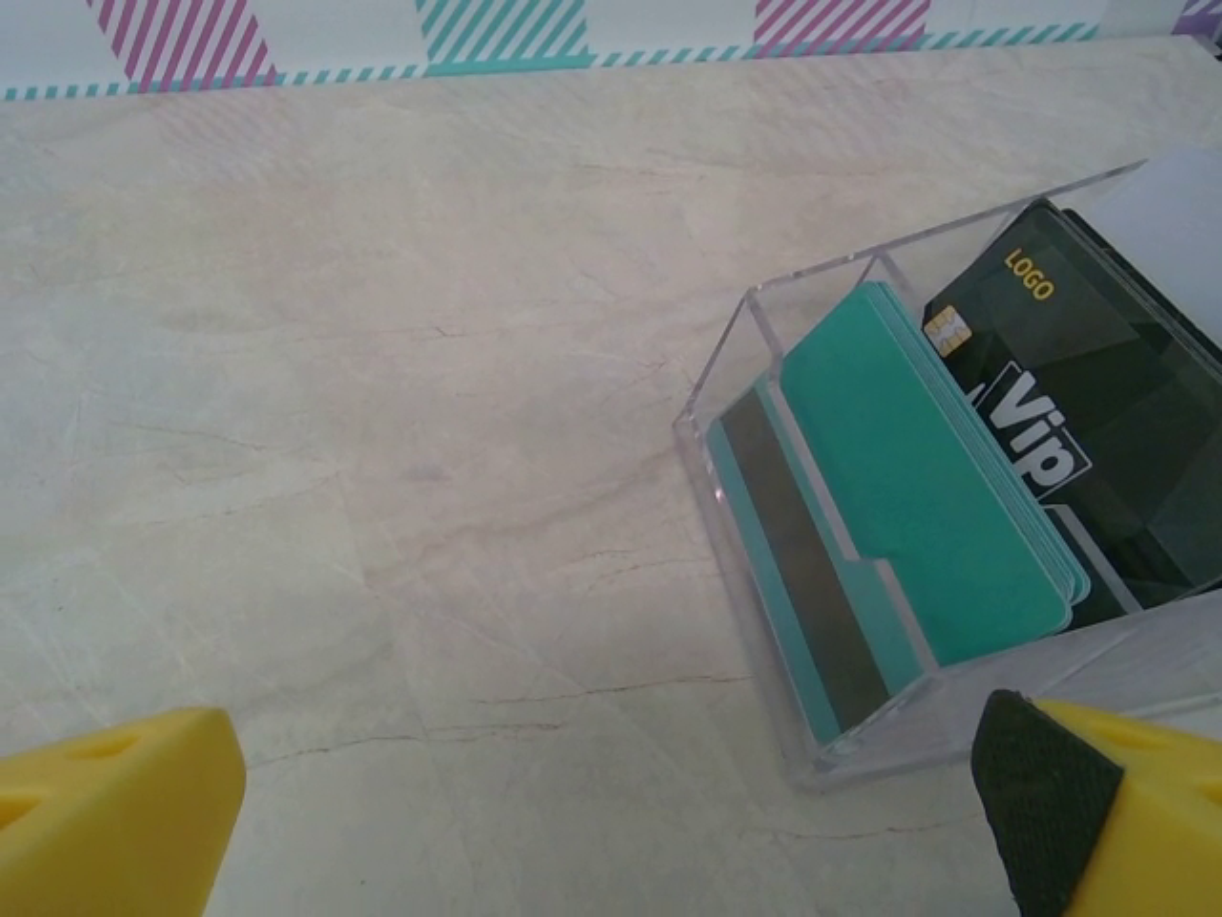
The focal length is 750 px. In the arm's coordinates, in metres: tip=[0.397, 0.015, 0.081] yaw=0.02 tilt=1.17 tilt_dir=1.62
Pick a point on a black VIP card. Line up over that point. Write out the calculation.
Black VIP card: pixel (1083, 371)
Going straight down, the gripper lands at: (636, 874)
Gap right in the picture: about 0.094 m
Gap up in the picture: about 0.076 m
Picture right, in the arm's axes = (cos(yaw), sin(yaw)) = (cos(0.02), sin(0.02)) = (1.000, 0.020)
Picture up, in the arm's axes = (-sin(yaw), cos(yaw)) = (-0.020, 1.000)
Move = gap right * picture right + gap up * picture up = 0.094 * (1.000, 0.020) + 0.076 * (-0.020, 1.000) = (0.092, 0.078) m
Target = tip + move = (0.397, 0.015) + (0.092, 0.078) = (0.489, 0.093) m
Length of the move = sqrt(0.092^2 + 0.078^2) = 0.121 m
Already lined up (within 0.02 m)? 0.121 >= 0.02, so no
